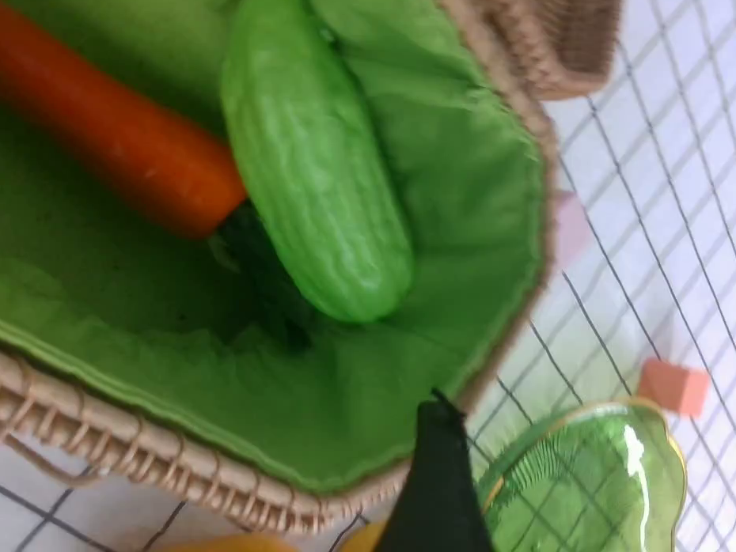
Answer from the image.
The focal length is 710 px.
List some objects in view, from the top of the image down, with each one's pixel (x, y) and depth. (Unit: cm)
- pink block: [573, 232]; 44.7 cm
- orange cube: [680, 390]; 51.8 cm
- green plate: [608, 476]; 54.9 cm

